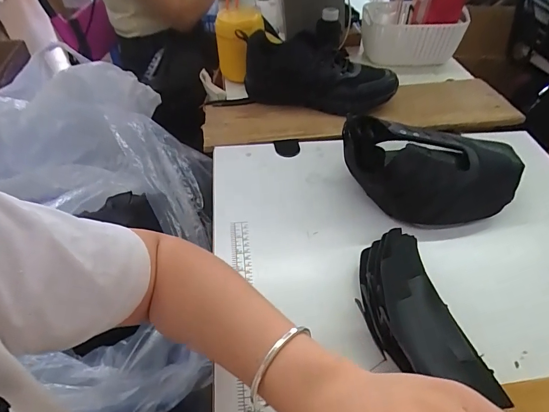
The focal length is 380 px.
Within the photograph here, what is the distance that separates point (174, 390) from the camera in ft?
1.511

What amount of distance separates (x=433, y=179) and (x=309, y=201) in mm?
174

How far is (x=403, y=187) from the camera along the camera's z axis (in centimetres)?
46.5

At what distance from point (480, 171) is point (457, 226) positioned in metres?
0.075

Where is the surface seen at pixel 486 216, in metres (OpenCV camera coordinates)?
(0.276, 0.013, 0.492)

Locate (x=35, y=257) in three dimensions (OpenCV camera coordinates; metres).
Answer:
(-0.147, 0.032, 0.231)

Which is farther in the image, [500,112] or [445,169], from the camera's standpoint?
[500,112]

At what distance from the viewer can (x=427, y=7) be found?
2.478ft

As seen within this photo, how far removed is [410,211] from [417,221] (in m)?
0.016

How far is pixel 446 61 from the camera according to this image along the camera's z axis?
0.819 meters

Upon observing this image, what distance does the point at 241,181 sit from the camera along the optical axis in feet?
1.989

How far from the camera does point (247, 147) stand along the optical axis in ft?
1.950

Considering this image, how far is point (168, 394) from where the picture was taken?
0.460 meters

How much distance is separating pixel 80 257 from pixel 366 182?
0.345 metres

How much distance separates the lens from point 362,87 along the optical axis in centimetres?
65.0

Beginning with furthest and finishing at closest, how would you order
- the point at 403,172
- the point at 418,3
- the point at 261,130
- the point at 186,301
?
the point at 418,3 > the point at 261,130 > the point at 403,172 > the point at 186,301

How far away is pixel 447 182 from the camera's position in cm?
46.1

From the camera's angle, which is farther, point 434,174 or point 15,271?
point 434,174

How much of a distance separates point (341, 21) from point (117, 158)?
0.526 m

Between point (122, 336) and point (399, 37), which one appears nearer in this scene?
point (122, 336)

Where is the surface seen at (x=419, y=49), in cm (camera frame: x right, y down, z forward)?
(30.7, -33.1, 80.1)

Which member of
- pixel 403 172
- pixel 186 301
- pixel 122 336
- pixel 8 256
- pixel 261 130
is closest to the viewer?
pixel 8 256

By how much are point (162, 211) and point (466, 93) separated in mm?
561
